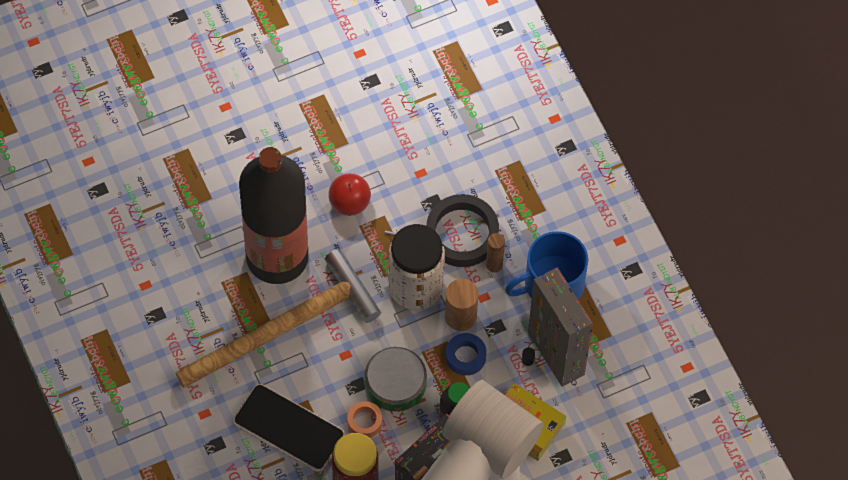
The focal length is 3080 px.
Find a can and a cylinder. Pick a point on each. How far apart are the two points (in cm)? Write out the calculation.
Can: at (395, 379), depth ≈ 419.9 cm
Cylinder: at (495, 252), depth ≈ 424.4 cm
Offset in the image plane ≈ 22.1 cm
Depth offset = 424.4 - 419.9 = 4.5 cm
Straight-line distance = √(offset in the image plane² + depth offset²) = √(22.1² + 4.5²) = 22.6 cm
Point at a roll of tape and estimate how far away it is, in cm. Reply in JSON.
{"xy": [470, 206], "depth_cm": 433.2}
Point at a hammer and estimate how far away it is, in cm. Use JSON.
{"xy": [289, 320], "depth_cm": 424.5}
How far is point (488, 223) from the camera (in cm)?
432.1
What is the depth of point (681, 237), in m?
5.329
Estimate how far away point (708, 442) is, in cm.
420.4
